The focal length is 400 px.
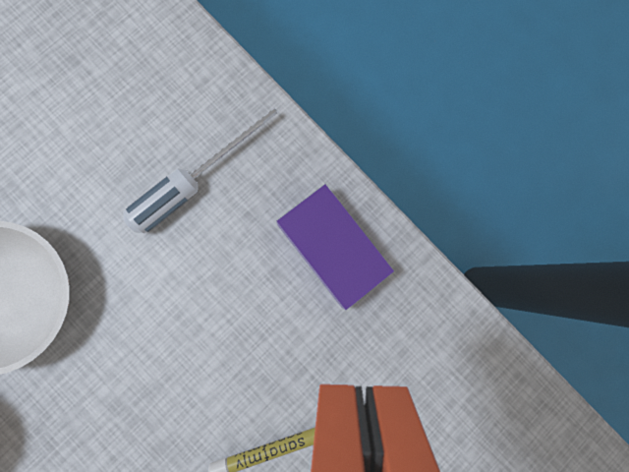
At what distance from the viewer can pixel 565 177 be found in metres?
1.02

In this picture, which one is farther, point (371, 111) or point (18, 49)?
point (371, 111)

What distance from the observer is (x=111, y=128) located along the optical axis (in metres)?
0.23

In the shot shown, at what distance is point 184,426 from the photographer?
0.725ft

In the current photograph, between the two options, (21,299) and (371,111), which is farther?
(371,111)

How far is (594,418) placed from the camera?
9.29 inches

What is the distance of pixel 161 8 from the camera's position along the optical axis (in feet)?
0.80

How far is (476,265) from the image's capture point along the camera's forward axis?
98.6 centimetres

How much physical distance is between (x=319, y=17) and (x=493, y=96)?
48.7cm

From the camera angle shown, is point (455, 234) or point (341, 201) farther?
point (455, 234)

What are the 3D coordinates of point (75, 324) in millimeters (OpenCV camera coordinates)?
(-132, 49, 222)

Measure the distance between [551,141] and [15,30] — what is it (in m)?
1.12

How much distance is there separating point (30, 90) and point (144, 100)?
0.06 metres

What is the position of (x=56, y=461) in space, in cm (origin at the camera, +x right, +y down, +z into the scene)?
(-13.8, 12.0, 21.5)

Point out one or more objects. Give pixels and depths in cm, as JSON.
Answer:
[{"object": "block", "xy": [334, 247], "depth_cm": 21.6}, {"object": "screwdriver", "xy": [177, 188], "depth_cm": 21.6}, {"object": "bowl", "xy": [28, 295], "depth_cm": 21.8}, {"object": "pen", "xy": [264, 452], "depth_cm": 21.5}]

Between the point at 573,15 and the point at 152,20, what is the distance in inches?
48.19

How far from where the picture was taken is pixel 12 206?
0.23 m

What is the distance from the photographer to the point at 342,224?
218 mm
